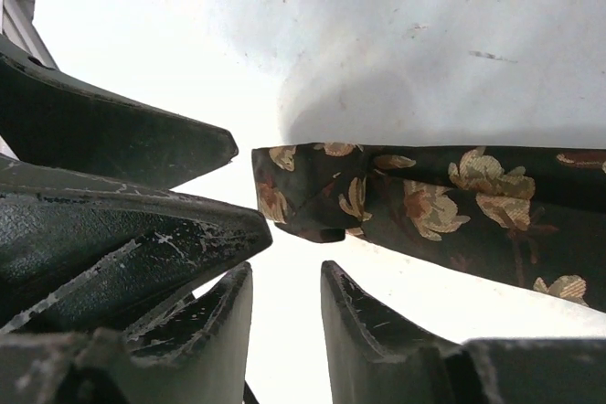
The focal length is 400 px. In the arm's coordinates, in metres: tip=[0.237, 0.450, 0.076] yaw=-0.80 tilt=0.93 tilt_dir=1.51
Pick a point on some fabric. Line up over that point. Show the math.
Fabric: pixel (540, 218)
Going straight down, the gripper lands at: (338, 245)
Error right in the picture ≈ 0.073 m
Error up in the picture ≈ 0.020 m
Picture right, in the arm's axes = (cos(yaw), sin(yaw)) = (cos(-0.80), sin(-0.80)) = (0.697, -0.717)
Picture up, in the arm's axes = (-sin(yaw), cos(yaw)) = (0.717, 0.697)
Move = error right × picture right + error up × picture up = 0.073 × (0.697, -0.717) + 0.020 × (0.717, 0.697) = (0.065, -0.038) m
New position = tip + move = (0.237, 0.450) + (0.065, -0.038) = (0.302, 0.412) m
Length of the move = √(0.065² + (-0.038)²) = 0.075 m
Already lined up (within 0.02 m)? 0.075 ≥ 0.02, so no
